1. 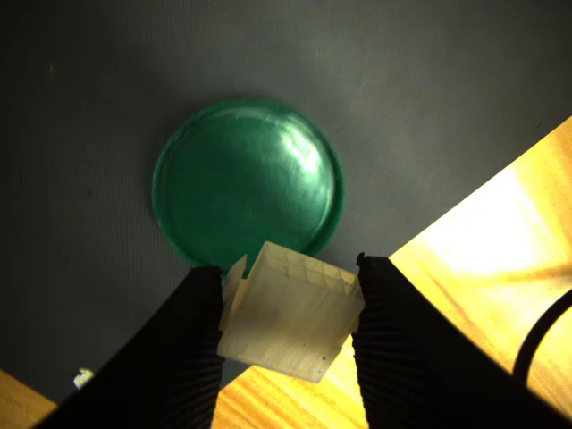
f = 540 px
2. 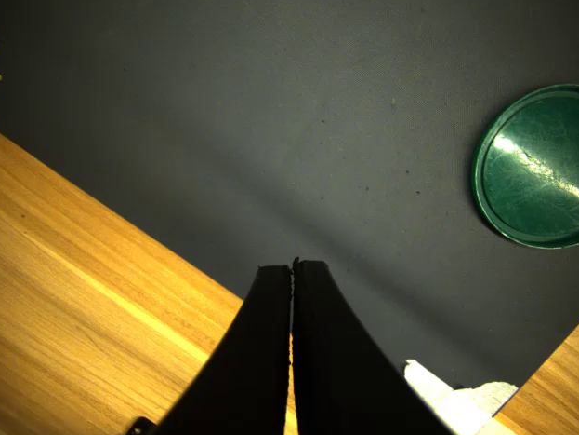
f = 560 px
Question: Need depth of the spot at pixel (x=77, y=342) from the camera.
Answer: ~13.5 inches.

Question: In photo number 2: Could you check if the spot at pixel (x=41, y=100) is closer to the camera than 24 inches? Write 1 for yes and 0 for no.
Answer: 1

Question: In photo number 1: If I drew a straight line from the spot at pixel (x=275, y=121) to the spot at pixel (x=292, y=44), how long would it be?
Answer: ~1.0 inches.

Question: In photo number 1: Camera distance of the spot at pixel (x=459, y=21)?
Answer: ~7.4 inches.

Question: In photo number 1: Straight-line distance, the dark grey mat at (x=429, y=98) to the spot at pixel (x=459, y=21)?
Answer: ~1.1 inches.

